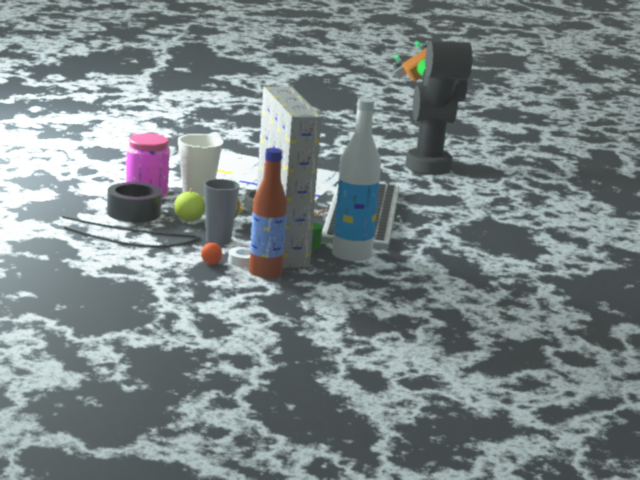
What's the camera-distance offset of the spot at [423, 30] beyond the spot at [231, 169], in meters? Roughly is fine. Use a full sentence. The spot at [423, 30] is more remote from the camera than the spot at [231, 169] by 1.5m.
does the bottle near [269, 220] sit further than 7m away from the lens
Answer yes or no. no
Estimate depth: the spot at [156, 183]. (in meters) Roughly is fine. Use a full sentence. Looking through the camera, the spot at [156, 183] is about 3.0m away.
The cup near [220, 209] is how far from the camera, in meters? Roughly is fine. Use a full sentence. The cup near [220, 209] appears at a camera distance of 2.8m.
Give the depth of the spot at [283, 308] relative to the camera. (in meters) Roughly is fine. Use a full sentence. From the lens, the spot at [283, 308] is about 2.6m away.
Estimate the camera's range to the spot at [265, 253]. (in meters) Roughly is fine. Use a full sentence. The estimated depth of the spot at [265, 253] from the camera is 2.7m.
